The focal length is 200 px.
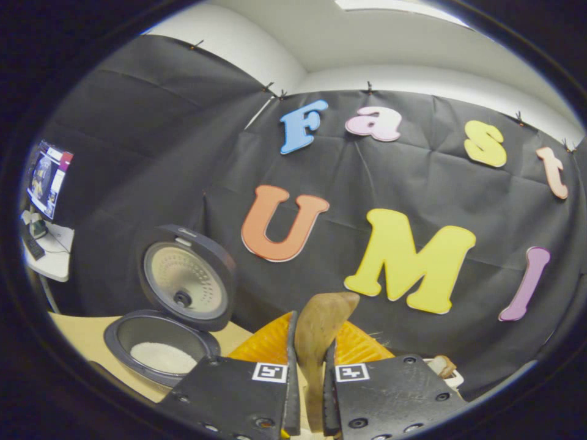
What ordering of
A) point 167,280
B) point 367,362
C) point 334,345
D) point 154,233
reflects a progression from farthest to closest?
point 167,280 → point 154,233 → point 334,345 → point 367,362

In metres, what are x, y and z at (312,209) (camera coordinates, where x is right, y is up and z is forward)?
(0.065, 0.044, 0.704)

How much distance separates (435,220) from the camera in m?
0.48

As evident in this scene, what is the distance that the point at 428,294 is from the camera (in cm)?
42.7

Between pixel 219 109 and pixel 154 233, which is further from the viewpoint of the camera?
pixel 219 109

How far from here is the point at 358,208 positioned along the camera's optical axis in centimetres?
62.7

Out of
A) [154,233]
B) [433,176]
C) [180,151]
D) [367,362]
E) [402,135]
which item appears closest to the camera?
[367,362]

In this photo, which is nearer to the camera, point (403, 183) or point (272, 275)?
point (403, 183)

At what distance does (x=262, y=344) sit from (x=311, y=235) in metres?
0.59

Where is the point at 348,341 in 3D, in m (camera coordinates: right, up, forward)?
(0.029, -0.075, 0.088)

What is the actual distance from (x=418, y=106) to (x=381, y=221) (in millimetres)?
643

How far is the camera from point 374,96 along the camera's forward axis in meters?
0.75

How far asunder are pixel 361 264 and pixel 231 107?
1.13 metres

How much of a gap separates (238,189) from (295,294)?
0.57 meters

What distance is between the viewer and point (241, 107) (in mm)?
994

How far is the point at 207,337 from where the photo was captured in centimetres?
31.4

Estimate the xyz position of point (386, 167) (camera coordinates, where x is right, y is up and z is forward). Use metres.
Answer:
(0.311, 0.212, 0.618)

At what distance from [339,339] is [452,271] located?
1.720 feet

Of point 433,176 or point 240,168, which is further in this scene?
point 240,168

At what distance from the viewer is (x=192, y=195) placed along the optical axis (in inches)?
35.95

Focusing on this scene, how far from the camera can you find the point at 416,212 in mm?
519

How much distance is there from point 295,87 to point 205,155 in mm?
865

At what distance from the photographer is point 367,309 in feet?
1.64
